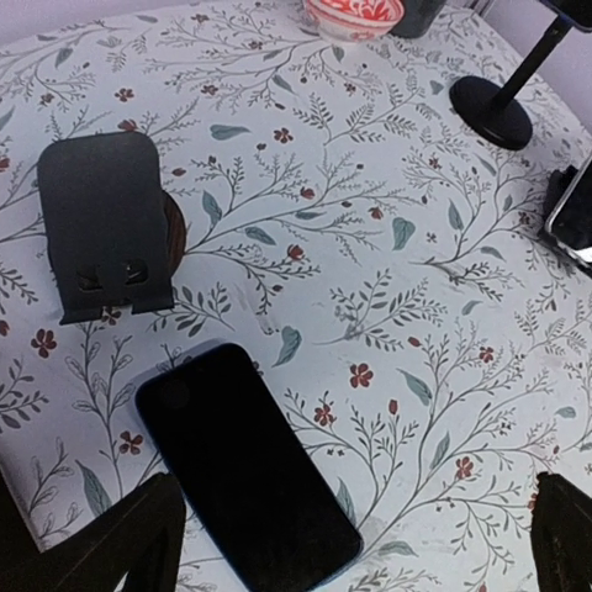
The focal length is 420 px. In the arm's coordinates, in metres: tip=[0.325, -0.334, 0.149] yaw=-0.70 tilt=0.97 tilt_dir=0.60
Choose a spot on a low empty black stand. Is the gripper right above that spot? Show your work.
Low empty black stand: pixel (104, 222)
Spot straight below the gripper: (264, 492)
Error right in the picture: about -0.106 m
Error up in the picture: about 0.125 m
Picture right, in the arm's axes = (cos(yaw), sin(yaw)) = (cos(-0.70), sin(-0.70)) = (0.765, -0.644)
Picture up, in the arm's axes = (-sin(yaw), cos(yaw)) = (0.644, 0.765)
Move = error right * picture right + error up * picture up = -0.106 * (0.765, -0.644) + 0.125 * (0.644, 0.765) = (-0.001, 0.164) m
Goal = tip + move = (0.325, -0.334) + (-0.001, 0.164) = (0.324, -0.170) m
Distance to move = sqrt((-0.001)^2 + 0.164^2) = 0.164 m
Lined up (within 0.02 m)? 0.164 >= 0.02, so no
